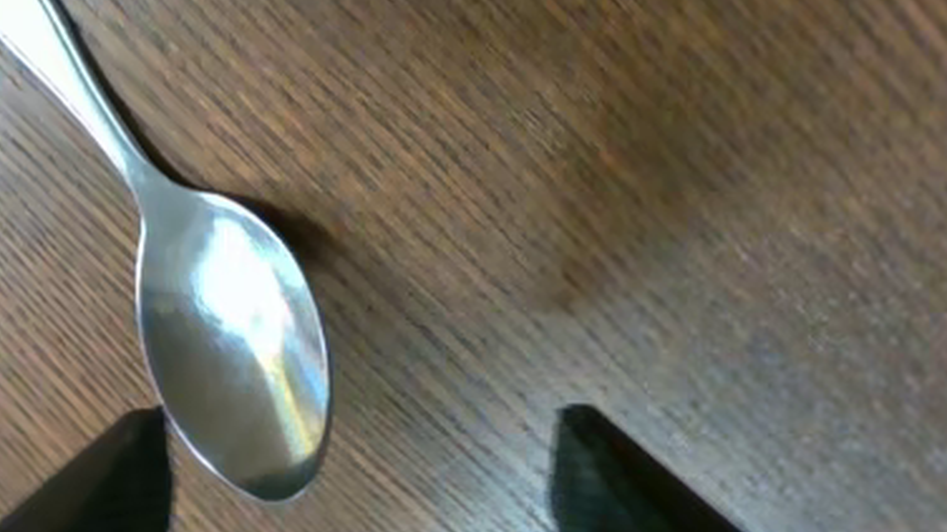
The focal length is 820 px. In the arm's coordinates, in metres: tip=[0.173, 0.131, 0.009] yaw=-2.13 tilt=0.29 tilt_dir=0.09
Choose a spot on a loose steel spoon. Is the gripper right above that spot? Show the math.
Loose steel spoon: pixel (232, 349)
Going straight down, the gripper lands at: (389, 367)
Offset right in the picture ≈ -0.022 m
Offset up in the picture ≈ 0.001 m
Picture right, in the arm's axes = (cos(yaw), sin(yaw)) = (cos(-2.13), sin(-2.13)) = (-0.531, -0.848)
Picture up, in the arm's axes = (-sin(yaw), cos(yaw)) = (0.848, -0.531)
Move = offset right * picture right + offset up * picture up = -0.022 * (-0.531, -0.848) + 0.001 * (0.848, -0.531) = (0.013, 0.018) m
New position = tip + move = (0.173, 0.131) + (0.013, 0.018) = (0.186, 0.149) m
Distance to move = sqrt(0.013^2 + 0.018^2) = 0.022 m
Lined up (within 0.02 m)? 0.022 >= 0.02, so no
